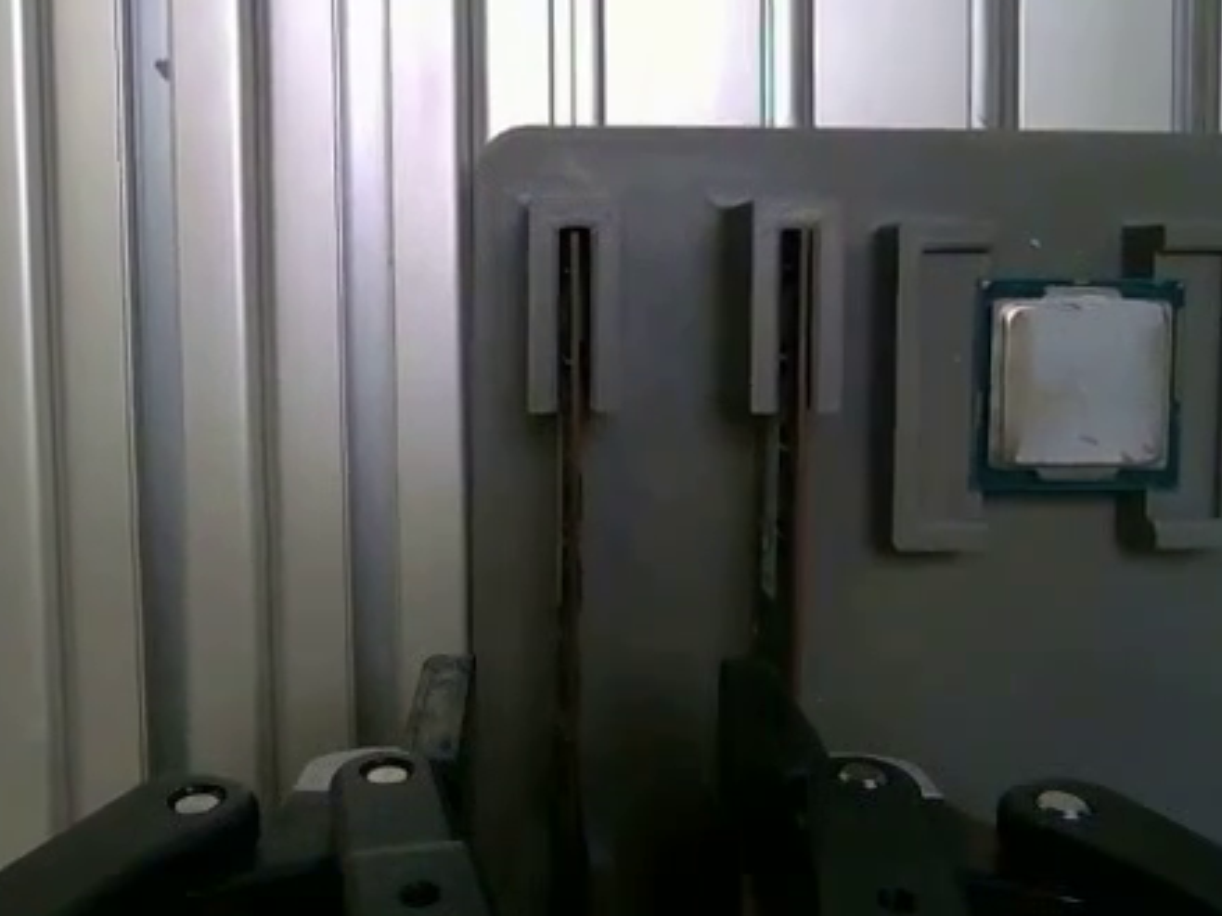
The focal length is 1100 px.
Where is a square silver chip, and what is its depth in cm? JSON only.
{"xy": [1081, 354], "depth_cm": 18.9}
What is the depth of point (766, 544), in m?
0.196
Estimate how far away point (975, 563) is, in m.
0.203
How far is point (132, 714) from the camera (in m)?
0.208
